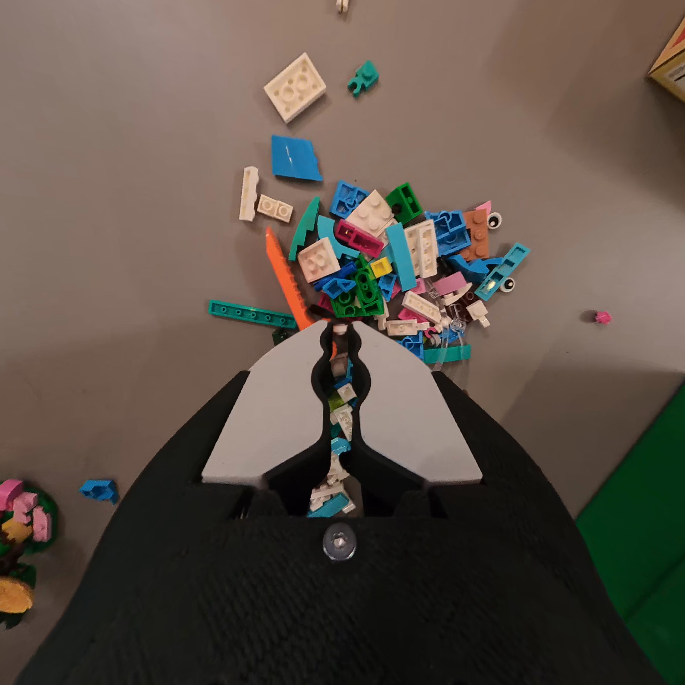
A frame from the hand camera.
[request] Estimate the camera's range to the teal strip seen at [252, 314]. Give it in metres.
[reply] approx. 0.157 m
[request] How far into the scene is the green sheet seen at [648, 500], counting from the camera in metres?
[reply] approx. 0.161 m
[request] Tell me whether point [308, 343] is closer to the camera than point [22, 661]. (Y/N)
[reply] Y
